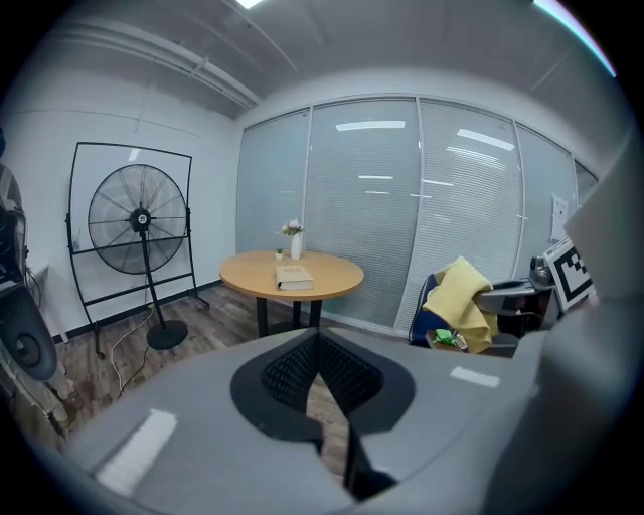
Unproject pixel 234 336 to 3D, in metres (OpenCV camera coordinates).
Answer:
(-0.773, 0.737, 1.192)

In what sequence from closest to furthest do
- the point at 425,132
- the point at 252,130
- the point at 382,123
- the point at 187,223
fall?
the point at 425,132 < the point at 382,123 < the point at 187,223 < the point at 252,130

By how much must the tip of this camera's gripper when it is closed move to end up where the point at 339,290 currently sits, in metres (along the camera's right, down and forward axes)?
(0.087, 0.108, 0.594)

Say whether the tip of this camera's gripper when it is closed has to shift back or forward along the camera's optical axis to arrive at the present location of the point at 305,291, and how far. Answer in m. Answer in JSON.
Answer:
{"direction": "forward", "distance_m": 0.552}

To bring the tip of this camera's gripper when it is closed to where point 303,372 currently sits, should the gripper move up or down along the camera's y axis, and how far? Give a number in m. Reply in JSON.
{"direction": "down", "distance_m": 0.021}

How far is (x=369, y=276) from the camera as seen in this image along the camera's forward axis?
1402 millimetres

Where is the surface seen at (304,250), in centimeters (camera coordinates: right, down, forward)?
(-15.9, -5.6, 159.3)

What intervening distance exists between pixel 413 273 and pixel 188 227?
7.635ft

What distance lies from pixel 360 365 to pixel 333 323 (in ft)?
5.442

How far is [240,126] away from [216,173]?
2.905ft

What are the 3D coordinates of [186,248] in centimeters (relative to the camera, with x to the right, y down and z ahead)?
(-155.6, -8.5, 144.8)

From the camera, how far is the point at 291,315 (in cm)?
165.0

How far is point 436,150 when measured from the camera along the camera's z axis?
0.982 meters

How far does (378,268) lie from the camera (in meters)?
1.360

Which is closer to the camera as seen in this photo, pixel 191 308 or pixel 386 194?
pixel 386 194

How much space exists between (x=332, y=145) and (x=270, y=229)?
3.820 ft

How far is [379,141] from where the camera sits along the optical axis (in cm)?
115.9

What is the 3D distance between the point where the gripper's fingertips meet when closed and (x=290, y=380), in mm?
49

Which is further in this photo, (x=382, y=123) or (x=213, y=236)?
(x=213, y=236)

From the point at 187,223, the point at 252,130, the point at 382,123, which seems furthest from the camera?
the point at 252,130

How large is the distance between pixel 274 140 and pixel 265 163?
0.316 m

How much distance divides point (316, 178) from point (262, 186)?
73.8 cm

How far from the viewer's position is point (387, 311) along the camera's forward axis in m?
1.380

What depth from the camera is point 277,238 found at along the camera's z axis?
173.7cm

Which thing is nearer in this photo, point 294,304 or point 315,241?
point 294,304

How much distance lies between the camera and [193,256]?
5.149ft

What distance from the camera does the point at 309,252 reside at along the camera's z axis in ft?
4.910
